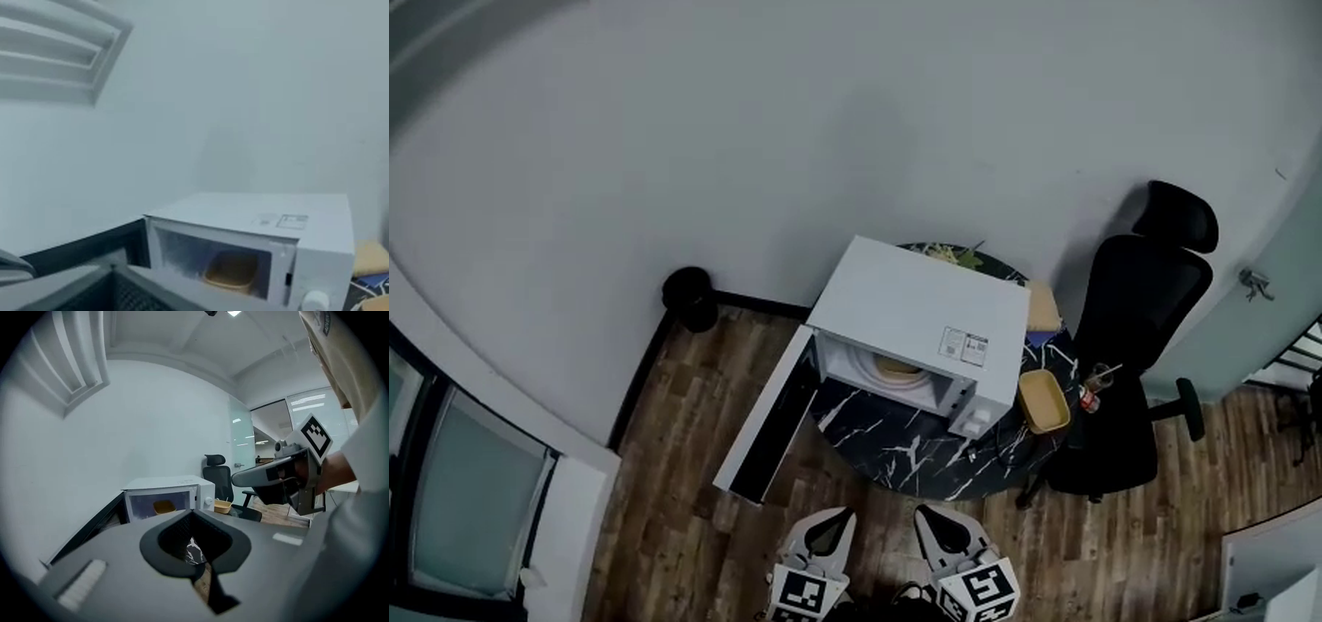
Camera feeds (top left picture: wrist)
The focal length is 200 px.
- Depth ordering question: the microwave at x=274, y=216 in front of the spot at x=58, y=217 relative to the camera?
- Yes
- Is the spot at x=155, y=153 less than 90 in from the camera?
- Yes
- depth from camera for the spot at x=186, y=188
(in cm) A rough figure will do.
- About 107 cm
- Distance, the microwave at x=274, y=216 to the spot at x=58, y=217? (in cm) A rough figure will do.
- About 119 cm
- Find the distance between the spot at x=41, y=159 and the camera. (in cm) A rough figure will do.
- About 95 cm
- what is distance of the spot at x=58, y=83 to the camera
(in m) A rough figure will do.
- About 1.09 m
